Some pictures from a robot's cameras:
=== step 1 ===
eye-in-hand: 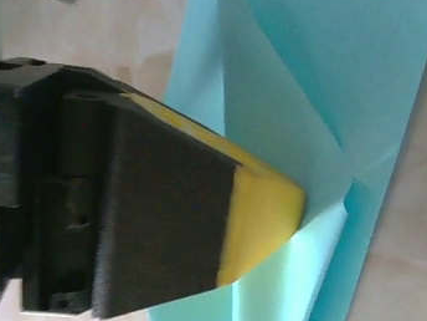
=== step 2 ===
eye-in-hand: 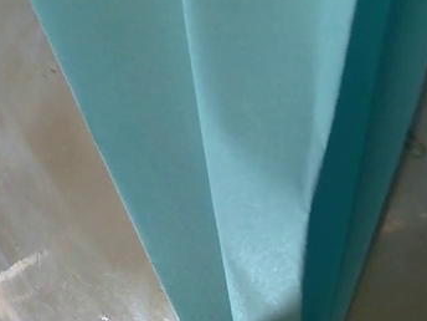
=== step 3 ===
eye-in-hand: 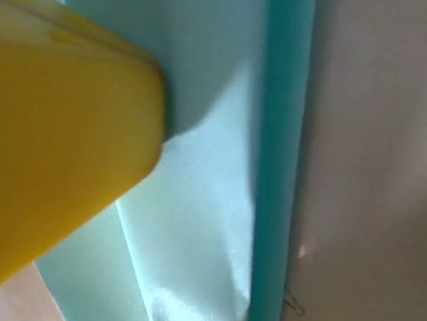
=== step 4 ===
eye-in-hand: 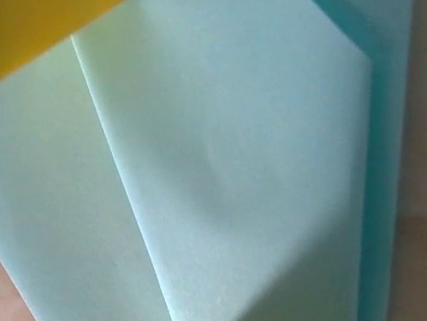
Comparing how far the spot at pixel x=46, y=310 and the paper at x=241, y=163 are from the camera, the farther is the spot at pixel x=46, y=310.
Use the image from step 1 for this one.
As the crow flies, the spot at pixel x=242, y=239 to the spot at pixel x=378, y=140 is 5 cm.
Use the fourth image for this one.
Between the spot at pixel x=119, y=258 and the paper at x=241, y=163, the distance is 4 cm.
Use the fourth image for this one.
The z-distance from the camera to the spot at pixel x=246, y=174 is 8 cm.
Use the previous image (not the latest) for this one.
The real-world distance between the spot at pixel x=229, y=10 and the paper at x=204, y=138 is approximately 2 cm.
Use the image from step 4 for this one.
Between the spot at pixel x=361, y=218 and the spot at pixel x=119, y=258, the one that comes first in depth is the spot at pixel x=361, y=218.
